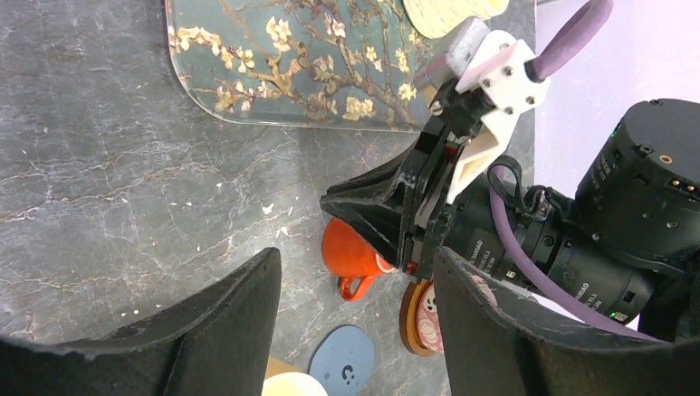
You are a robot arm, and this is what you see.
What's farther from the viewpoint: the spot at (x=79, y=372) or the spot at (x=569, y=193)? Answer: the spot at (x=569, y=193)
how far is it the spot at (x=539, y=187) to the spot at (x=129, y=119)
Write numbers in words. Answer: twenty-five centimetres
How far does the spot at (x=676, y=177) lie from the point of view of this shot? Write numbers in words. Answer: fourteen centimetres
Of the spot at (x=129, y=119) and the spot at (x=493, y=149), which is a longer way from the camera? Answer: the spot at (x=129, y=119)
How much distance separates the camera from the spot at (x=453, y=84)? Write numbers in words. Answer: sixteen centimetres
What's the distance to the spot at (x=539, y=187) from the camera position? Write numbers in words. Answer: twenty-two centimetres
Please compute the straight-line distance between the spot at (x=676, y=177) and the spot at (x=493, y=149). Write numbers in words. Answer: seven centimetres
